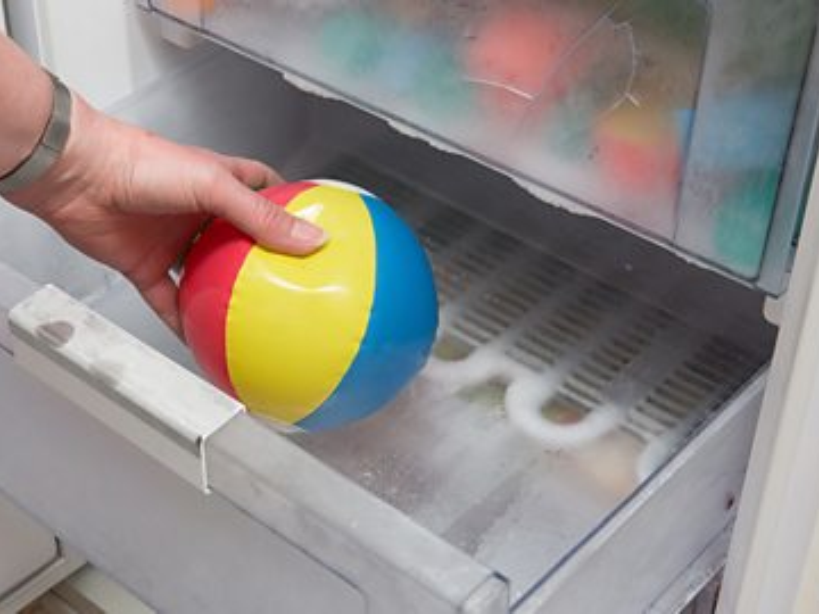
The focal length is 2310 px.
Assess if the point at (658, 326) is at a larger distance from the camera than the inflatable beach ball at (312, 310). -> Yes
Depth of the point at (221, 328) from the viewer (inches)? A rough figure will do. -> 46 in
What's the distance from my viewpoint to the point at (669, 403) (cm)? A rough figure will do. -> 130 cm
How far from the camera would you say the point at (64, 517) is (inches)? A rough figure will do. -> 49 in
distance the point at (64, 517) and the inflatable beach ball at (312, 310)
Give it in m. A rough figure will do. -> 0.19 m
